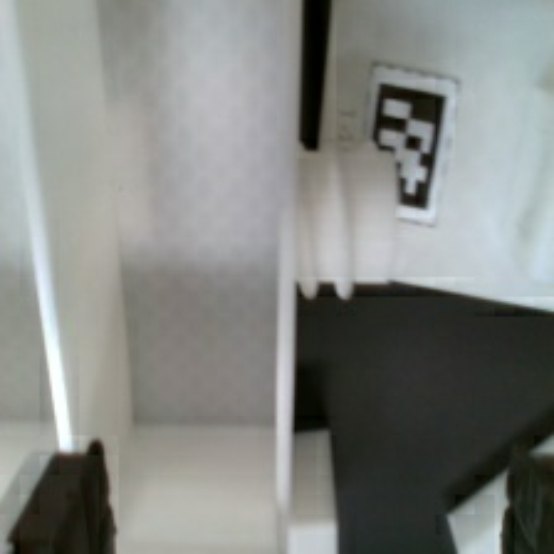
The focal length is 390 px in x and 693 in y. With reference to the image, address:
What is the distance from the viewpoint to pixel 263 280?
140 mm

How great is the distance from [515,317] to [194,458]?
0.120 meters

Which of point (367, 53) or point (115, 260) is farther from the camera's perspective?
point (115, 260)

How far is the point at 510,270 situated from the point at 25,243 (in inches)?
6.17

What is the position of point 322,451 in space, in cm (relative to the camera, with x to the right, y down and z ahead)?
(1.5, 3.6, 14.0)

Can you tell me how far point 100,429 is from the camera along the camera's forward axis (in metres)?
0.125

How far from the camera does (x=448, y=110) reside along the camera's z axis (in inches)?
4.44

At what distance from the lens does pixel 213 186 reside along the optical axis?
13.2 cm

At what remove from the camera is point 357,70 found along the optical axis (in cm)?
11.1

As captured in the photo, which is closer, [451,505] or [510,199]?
[510,199]

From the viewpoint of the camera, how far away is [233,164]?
131 mm

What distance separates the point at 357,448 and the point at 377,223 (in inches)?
3.02

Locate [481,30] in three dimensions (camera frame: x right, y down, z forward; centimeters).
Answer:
(5.5, -3.8, 10.8)

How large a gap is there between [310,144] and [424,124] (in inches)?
1.30

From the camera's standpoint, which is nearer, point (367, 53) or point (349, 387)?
point (367, 53)

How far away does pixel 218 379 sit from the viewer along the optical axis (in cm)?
14.9

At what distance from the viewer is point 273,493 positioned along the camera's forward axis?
0.431ft

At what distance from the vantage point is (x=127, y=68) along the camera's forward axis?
0.124 m

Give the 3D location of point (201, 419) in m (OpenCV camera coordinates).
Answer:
(-0.031, 0.032, 0.153)

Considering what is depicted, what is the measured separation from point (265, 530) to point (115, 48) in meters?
0.097

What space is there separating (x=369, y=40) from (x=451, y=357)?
7.5cm
